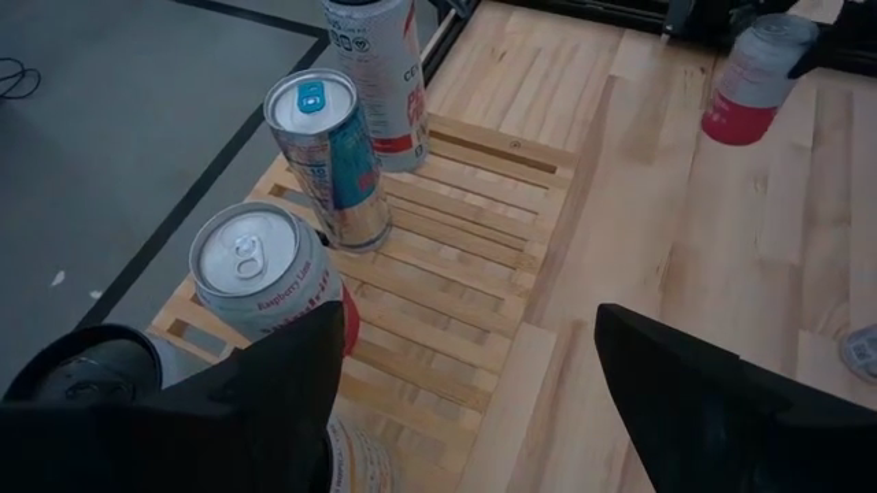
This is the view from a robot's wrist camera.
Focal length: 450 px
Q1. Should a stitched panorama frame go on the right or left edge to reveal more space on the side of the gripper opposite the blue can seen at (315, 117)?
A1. right

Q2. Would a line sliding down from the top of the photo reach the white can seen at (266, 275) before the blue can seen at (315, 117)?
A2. no

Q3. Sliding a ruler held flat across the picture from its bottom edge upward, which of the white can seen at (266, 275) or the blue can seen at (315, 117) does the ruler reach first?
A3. the white can

